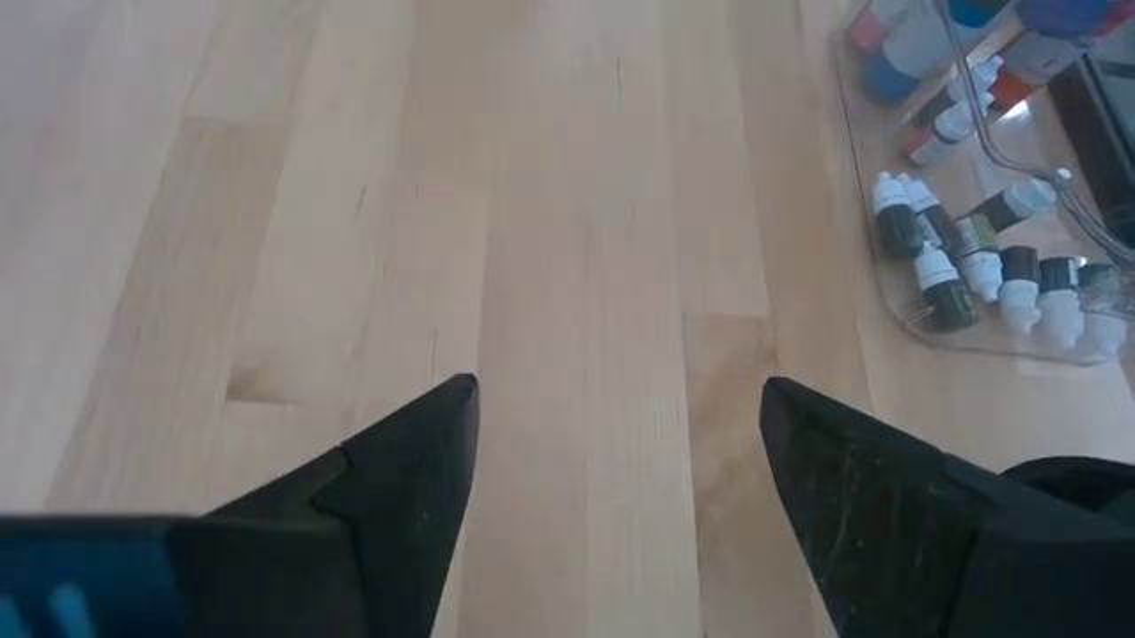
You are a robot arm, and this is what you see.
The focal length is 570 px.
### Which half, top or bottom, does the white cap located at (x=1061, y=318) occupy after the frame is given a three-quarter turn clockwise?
top

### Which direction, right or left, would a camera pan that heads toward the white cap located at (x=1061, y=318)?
right

